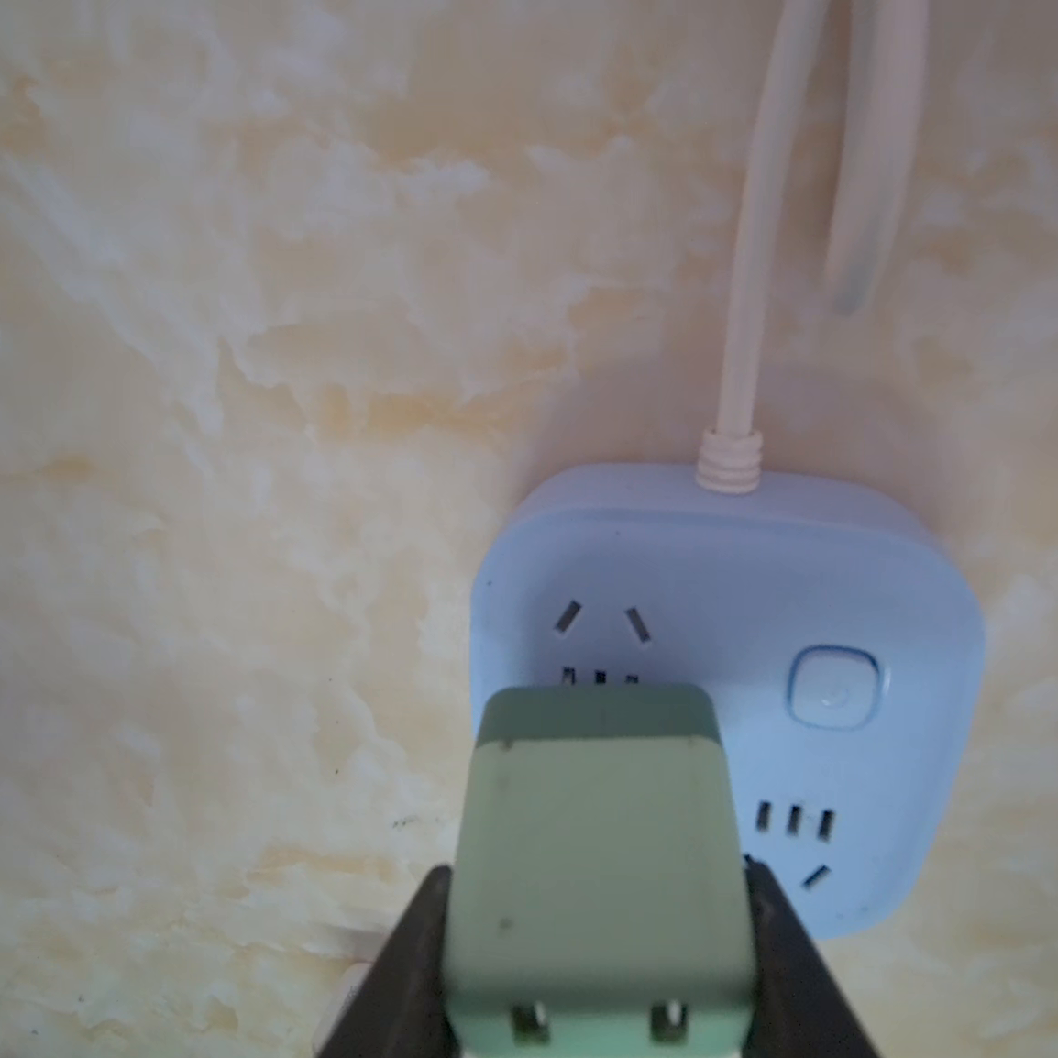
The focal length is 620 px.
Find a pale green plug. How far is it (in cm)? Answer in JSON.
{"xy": [596, 956], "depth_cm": 7.4}
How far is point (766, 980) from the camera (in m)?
0.072
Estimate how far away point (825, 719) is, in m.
0.116
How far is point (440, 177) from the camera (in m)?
0.120
